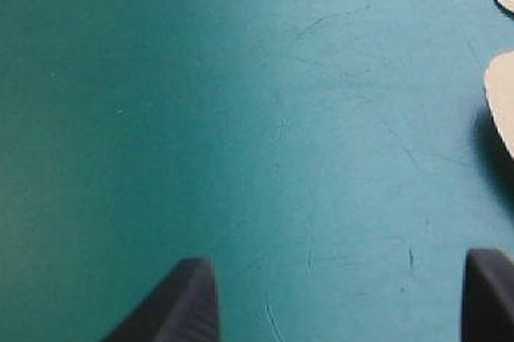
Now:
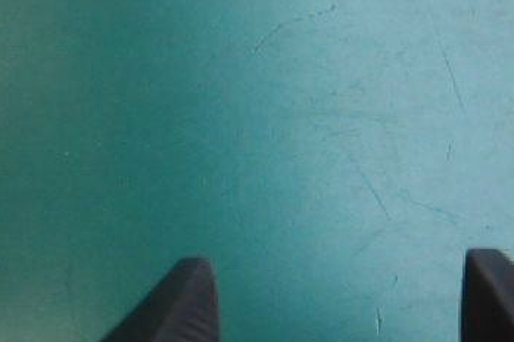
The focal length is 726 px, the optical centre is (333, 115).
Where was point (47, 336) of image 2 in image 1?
[83, 265]
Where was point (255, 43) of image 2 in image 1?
[297, 32]
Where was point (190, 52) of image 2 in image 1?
[239, 38]
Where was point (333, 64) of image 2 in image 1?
[367, 48]
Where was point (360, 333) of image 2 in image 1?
[392, 269]
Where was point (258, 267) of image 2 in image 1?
[293, 209]
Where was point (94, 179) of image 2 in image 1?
[143, 134]
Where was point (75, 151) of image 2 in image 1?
[128, 111]
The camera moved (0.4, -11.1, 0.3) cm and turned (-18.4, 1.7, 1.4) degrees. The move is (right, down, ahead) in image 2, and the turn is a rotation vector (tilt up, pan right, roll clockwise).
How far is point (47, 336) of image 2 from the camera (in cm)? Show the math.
Same point in image 1: (83, 265)
Lens distortion: small
Corrected for the turn = (83, 265) rotated by (18.4, -1.7, -1.4) degrees = (63, 36)
Parallax in y = 36 - 336 = -300 px
Pixels from centre = 36 - 115 = -79 px
Depth = (focal length * move down - pixels from centre * move ahead) / parallax = (726 * (-11.1) - (-79) * 0.3) / (-300) = (-8058.6 - (-23.7)) / (-300) = -8034.9 / (-300) = 26.8 cm
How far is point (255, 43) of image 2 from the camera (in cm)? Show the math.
Same point in image 1: (297, 32)
Lens distortion: small
Corrected for the turn = (297, 32) rotated by (18.4, -1.7, -1.4) degrees = (265, -221)
Parallax in y = -221 - 43 = -264 px
Pixels from centre = -221 - 115 = -336 px
Depth = (focal length * move down - pixels from centre * move ahead) / parallax = (726 * (-11.1) - (-336) * 0.3) / (-264) = (-8058.6 - (-100.8)) / (-264) = -7957.8 / (-264) = 30.1 cm
